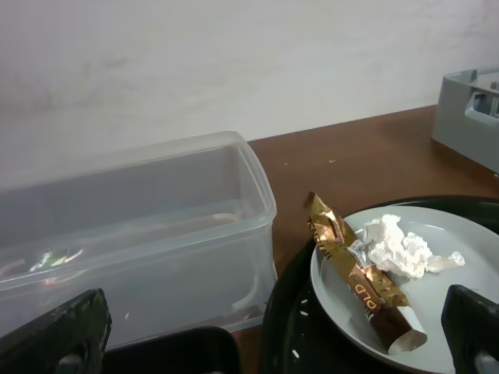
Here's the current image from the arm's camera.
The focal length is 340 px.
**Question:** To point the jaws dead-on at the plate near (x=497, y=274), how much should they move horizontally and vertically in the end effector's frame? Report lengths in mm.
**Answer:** 200 millimetres to the right and 137 millimetres down.

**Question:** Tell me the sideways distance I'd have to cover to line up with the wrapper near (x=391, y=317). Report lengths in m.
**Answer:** 0.085 metres to the right.

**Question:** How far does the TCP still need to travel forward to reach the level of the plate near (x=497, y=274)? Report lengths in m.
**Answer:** 0.172 metres.

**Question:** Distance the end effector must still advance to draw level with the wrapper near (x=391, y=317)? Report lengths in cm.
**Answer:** 11.6 centimetres.

